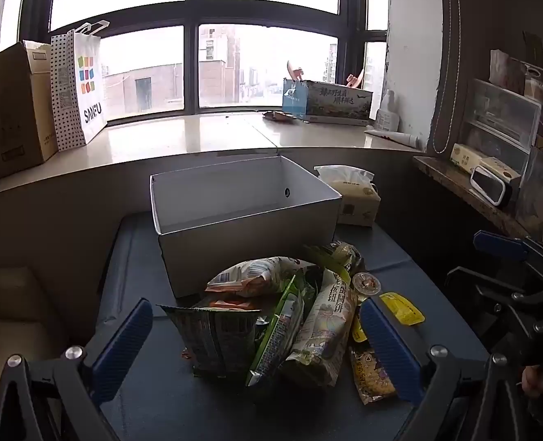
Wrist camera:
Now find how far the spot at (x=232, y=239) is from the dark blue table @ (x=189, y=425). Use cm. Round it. 25
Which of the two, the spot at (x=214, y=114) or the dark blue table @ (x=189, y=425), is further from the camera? spot at (x=214, y=114)
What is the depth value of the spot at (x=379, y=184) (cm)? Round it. 73
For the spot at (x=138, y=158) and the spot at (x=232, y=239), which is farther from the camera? spot at (x=138, y=158)
